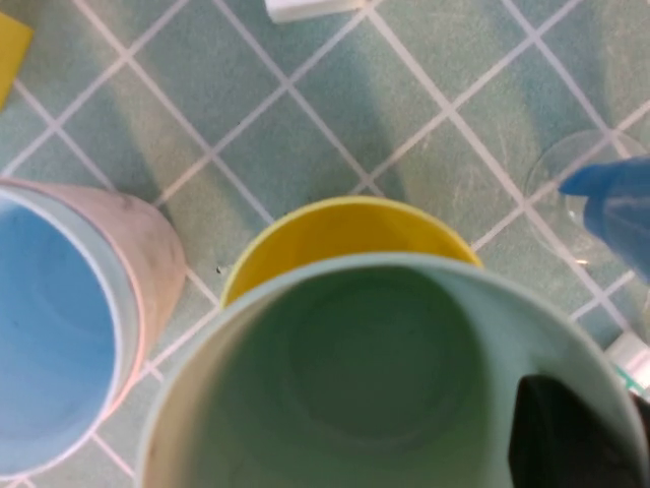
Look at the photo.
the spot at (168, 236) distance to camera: 241 mm.
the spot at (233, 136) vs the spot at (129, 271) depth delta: 92 mm.
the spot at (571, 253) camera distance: 263 mm.
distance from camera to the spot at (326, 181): 260 mm.
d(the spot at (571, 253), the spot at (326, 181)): 109 mm.
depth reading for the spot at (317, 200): 262 mm.
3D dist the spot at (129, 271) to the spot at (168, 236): 74 mm.
